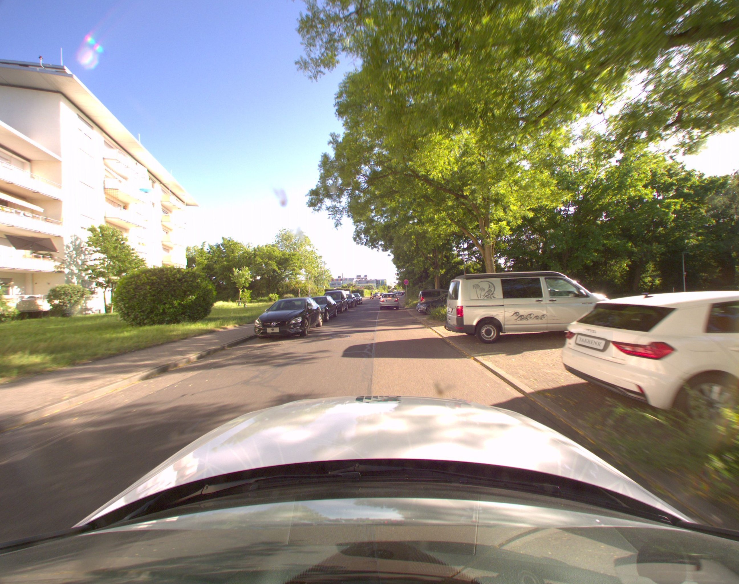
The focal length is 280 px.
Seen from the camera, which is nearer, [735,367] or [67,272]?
[735,367]

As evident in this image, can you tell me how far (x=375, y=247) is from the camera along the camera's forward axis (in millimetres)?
31296

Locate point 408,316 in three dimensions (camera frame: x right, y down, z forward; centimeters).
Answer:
(213, 164, 1727)

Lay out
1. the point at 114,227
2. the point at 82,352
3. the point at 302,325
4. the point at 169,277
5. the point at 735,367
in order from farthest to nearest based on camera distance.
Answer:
1. the point at 114,227
2. the point at 169,277
3. the point at 302,325
4. the point at 82,352
5. the point at 735,367

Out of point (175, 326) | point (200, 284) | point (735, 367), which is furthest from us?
point (200, 284)

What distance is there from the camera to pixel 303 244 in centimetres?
5766

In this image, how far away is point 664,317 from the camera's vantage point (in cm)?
318

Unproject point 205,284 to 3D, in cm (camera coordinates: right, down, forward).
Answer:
(-844, -27, 1380)

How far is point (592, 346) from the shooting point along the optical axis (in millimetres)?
3633

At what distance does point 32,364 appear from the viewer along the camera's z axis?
19.0 feet

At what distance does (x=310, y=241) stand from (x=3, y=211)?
150 ft

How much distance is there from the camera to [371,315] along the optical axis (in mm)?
18714

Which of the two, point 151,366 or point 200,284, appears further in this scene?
point 200,284

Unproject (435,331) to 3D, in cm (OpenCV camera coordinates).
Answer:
(239, 160, 1092)

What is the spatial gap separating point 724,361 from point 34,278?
34.3 meters

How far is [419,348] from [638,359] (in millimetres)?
4797

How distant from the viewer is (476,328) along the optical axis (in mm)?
8037

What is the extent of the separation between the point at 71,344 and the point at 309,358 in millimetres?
6374

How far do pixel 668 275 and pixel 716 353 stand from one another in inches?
1694

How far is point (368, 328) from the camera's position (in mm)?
11940

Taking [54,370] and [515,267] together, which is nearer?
[54,370]

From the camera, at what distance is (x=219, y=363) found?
6536mm

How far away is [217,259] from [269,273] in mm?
11965
